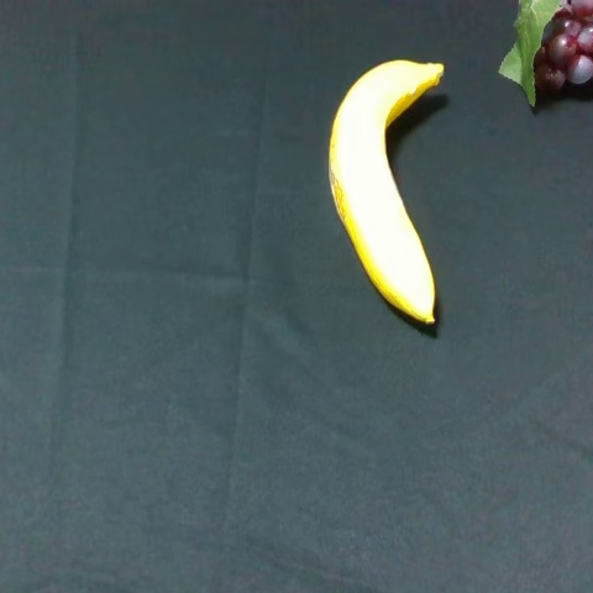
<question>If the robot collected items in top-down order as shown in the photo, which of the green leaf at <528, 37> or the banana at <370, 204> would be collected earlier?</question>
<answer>The green leaf</answer>
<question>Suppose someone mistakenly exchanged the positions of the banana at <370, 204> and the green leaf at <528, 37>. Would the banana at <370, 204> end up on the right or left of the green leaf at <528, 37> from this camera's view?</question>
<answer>Right</answer>
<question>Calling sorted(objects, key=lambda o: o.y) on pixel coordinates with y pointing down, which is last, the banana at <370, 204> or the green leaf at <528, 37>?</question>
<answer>The banana</answer>
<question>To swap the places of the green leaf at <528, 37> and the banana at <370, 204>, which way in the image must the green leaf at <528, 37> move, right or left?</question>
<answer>Left</answer>
